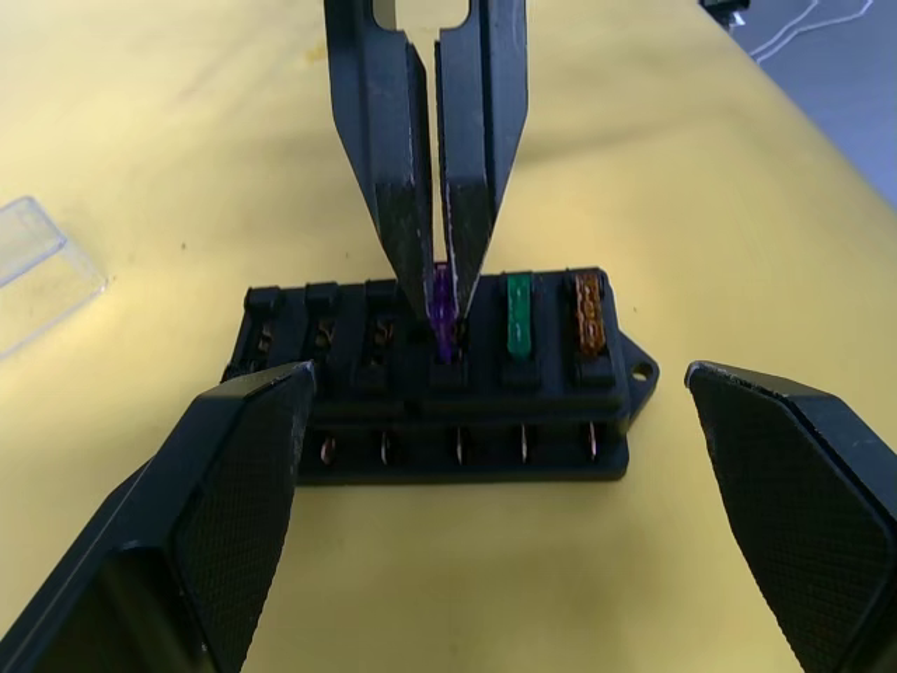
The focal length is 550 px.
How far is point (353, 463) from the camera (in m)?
0.14
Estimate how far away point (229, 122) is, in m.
0.23
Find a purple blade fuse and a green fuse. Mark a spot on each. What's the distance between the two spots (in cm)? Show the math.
Purple blade fuse: at (443, 311), depth ≈ 12.4 cm
Green fuse: at (519, 281), depth ≈ 13.7 cm
Gap in the image plane ≈ 2.1 cm
Depth gap = 13.7 - 12.4 = 1.3 cm
Total distance = √(gap in the image plane² + depth gap²) = √(2.1² + 1.3²) = 2.5 cm
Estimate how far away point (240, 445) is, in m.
0.07
